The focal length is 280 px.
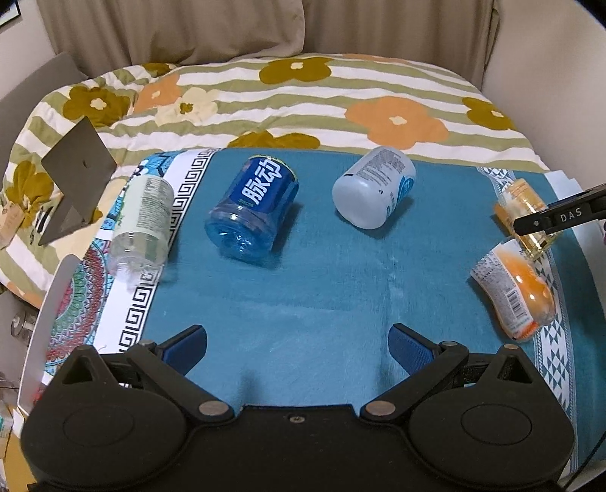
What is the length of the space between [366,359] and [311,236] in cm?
12.9

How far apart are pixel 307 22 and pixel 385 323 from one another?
142.2 centimetres

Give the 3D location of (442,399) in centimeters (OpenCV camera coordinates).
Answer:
(3.8, 3.5, 6.0)

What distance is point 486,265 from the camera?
0.203m

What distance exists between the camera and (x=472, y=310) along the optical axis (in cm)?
22.7

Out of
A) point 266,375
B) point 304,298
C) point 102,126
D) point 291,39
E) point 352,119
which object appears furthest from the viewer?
point 291,39

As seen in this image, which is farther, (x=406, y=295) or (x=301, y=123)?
(x=301, y=123)

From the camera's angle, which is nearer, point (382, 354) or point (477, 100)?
point (382, 354)

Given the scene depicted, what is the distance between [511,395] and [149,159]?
478mm

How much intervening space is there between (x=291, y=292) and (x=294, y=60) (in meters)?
1.106

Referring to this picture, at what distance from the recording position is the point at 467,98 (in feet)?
2.507

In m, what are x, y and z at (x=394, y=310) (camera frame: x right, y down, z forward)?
(0.085, 0.041, 0.234)

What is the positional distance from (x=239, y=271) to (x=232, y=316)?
0.045 m

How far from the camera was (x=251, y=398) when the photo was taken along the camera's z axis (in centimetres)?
20.5

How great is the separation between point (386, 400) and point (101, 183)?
850 mm

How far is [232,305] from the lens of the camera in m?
0.247

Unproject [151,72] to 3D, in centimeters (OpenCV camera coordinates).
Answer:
(-75.5, -99.1, 107.9)

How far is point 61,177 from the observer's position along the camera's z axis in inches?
19.50

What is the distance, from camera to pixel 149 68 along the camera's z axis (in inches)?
42.41

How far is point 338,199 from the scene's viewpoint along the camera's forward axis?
0.267 metres

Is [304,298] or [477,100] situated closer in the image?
[304,298]

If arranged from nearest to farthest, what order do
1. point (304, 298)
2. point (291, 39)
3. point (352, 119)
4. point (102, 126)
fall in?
point (304, 298) → point (352, 119) → point (102, 126) → point (291, 39)

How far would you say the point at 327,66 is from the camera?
891mm
